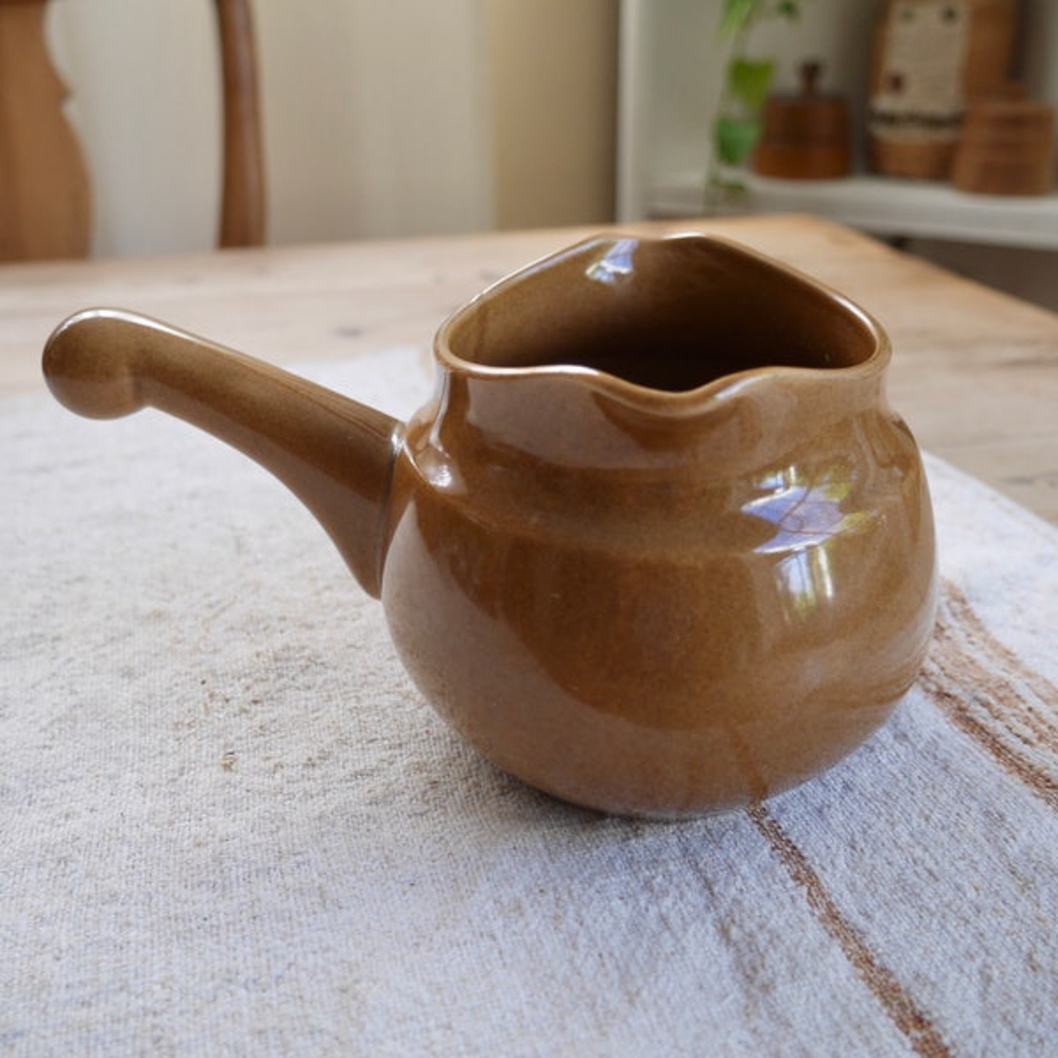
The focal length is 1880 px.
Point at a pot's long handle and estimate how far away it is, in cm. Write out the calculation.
Pixel: (238, 415)
Edges: (59, 327), (387, 492)
Size in pixels = √((387 − 59)² + (492 − 327)²) = 367 px
Real size ≈ 7.9 cm
Distance from the camera = focal length × real size / size in pixels = 1880 × 7.9 / 367 = 40.5 cm
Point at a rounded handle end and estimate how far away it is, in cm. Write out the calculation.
Pixel: (94, 364)
Edges: (78, 312), (110, 417)
Size in pixels = √((110 − 78)² + (417 − 312)²) = 110 px
Real size ≈ 2.3 cm
Distance from the camera = focal length × real size / size in pixels = 1880 × 2.3 / 110 = 39.3 cm
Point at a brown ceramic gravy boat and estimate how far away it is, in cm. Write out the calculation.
Pixel: (609, 512)
Edges: (52, 342), (933, 610)
Size in pixels = √((933 − 52)² + (610 − 342)²) = 921 px
Real size ≈ 18.0 cm
Distance from the camera = focal length × real size / size in pixels = 1880 × 18.0 / 921 = 36.7 cm
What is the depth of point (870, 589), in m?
0.37
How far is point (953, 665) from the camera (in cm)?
45.3
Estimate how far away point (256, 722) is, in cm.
43.2
